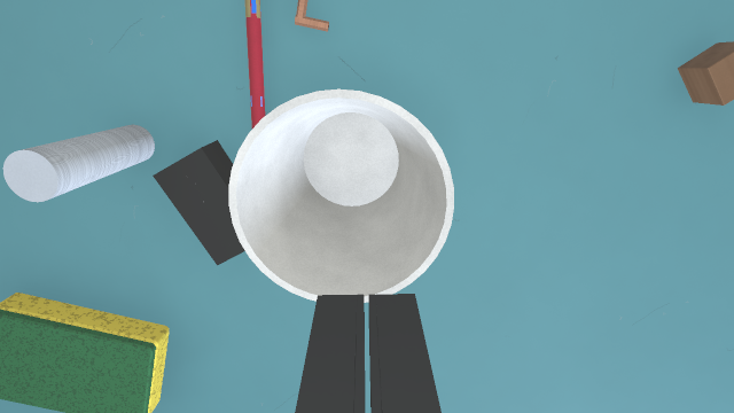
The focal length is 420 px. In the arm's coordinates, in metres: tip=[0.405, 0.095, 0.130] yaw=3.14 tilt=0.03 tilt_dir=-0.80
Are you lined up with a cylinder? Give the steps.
Cylinder: at (75, 162)
Going straight down, the gripper lands at: (369, 168)
Gap right in the image ≈ -0.126 m
Gap up in the image ≈ 0.019 m
Image right, in the arm's axes = (cos(yaw), sin(yaw)) = (cos(3.14), sin(3.14)) = (-1.000, 0.002)
Image up, in the arm's axes = (-sin(yaw), cos(yaw)) = (-0.002, -1.000)
Move = gap right × image right + gap up × image up = -0.126 × (-1.000, 0.002) + 0.019 × (-0.002, -1.000) = (0.126, -0.019) m
New position = tip + move = (0.405, 0.095) + (0.126, -0.019) = (0.531, 0.076) m
Distance to move = √(0.126² + (-0.019)²) = 0.127 m
Lined up (within 0.02 m)? 0.127 ≥ 0.02, so no
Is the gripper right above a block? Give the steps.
Block: at (204, 199)
Going straight down, the gripper lands at: (369, 168)
Gap right in the image ≈ -0.090 m
Gap up in the image ≈ -0.011 m
Image right, in the arm's axes = (cos(yaw), sin(yaw)) = (cos(3.14), sin(3.14)) = (-1.000, 0.002)
Image up, in the arm's axes = (-sin(yaw), cos(yaw)) = (-0.002, -1.000)
Move = gap right × image right + gap up × image up = -0.090 × (-1.000, 0.002) + (-0.011) × (-0.002, -1.000) = (0.090, 0.011) m
New position = tip + move = (0.405, 0.095) + (0.090, 0.011) = (0.495, 0.106) m
Distance to move = √(0.090² + 0.011²) = 0.091 m
Lined up (within 0.02 m)? 0.091 ≥ 0.02, so no
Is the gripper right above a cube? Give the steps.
Cube: at (710, 75)
Going straight down, the gripper lands at: (369, 168)
Gap right in the image ≈ 0.172 m
Gap up in the image ≈ 0.050 m
Image right, in the arm's axes = (cos(yaw), sin(yaw)) = (cos(3.14), sin(3.14)) = (-1.000, 0.002)
Image up, in the arm's axes = (-sin(yaw), cos(yaw)) = (-0.002, -1.000)
Move = gap right × image right + gap up × image up = 0.172 × (-1.000, 0.002) + 0.050 × (-0.002, -1.000) = (-0.172, -0.050) m
New position = tip + move = (0.405, 0.095) + (-0.172, -0.050) = (0.233, 0.045) m
Distance to move = √((-0.172)² + (-0.050)²) = 0.179 m
Lined up (within 0.02 m)? 0.179 ≥ 0.02, so no
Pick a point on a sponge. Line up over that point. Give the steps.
Sponge: at (79, 357)
Going straight down, the gripper lands at: (369, 168)
Gap right in the image ≈ -0.183 m
Gap up in the image ≈ -0.114 m
Image right, in the arm's axes = (cos(yaw), sin(yaw)) = (cos(3.14), sin(3.14)) = (-1.000, 0.002)
Image up, in the arm's axes = (-sin(yaw), cos(yaw)) = (-0.002, -1.000)
Move = gap right × image right + gap up × image up = -0.183 × (-1.000, 0.002) + (-0.114) × (-0.002, -1.000) = (0.183, 0.114) m
New position = tip + move = (0.405, 0.095) + (0.183, 0.114) = (0.588, 0.209) m
Distance to move = √(0.183² + 0.114²) = 0.216 m
Lined up before moving (within 0.02 m)? 0.216 ≥ 0.02, so no
